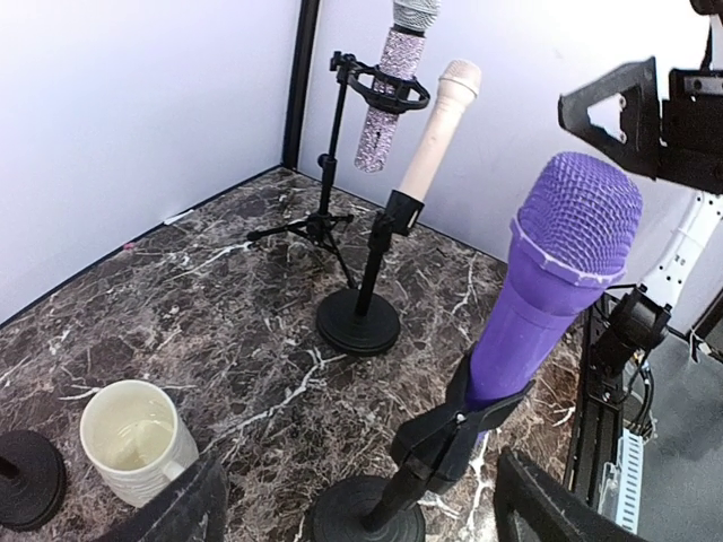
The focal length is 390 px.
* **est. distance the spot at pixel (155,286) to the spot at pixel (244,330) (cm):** 15.6
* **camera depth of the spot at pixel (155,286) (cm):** 50.3
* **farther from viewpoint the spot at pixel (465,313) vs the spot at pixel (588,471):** spot at pixel (465,313)
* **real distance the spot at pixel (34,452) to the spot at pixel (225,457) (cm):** 20.8
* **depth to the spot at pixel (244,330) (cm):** 47.6
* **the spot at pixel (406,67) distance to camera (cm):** 37.8
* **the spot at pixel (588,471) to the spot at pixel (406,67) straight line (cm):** 52.3
